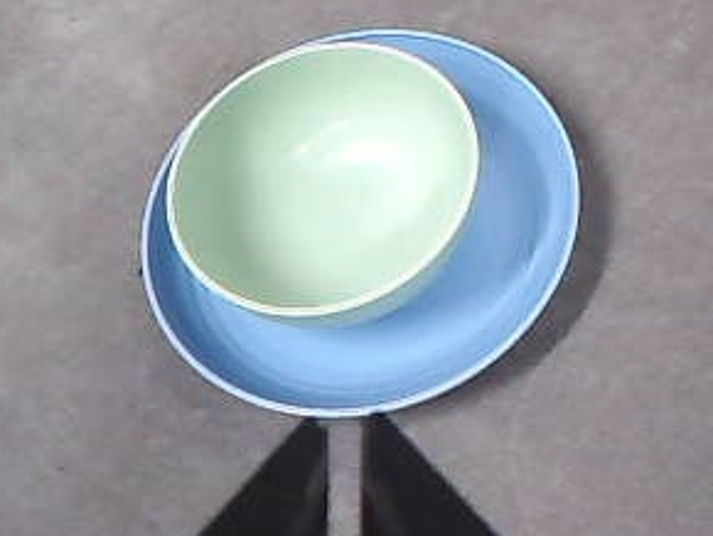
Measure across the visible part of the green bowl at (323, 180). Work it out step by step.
Real size ≈ 12.6 cm
Opposite edges: (278, 316), (368, 45)
Size in the image = √((368 − 278)² + (316 − 45)²) = 286 px
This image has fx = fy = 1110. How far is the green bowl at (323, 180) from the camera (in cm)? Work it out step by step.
Depth = focal length × real size / size in the image = 1110 × 12.6 / 286 = 48.9 cm
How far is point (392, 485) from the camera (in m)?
0.10
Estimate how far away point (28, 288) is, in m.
0.54
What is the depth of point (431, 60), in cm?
54.3
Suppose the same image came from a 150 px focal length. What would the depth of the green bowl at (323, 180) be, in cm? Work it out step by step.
Depth = focal length × real size / size in the image = 150 × 12.6 / 286 = 6.6 cm
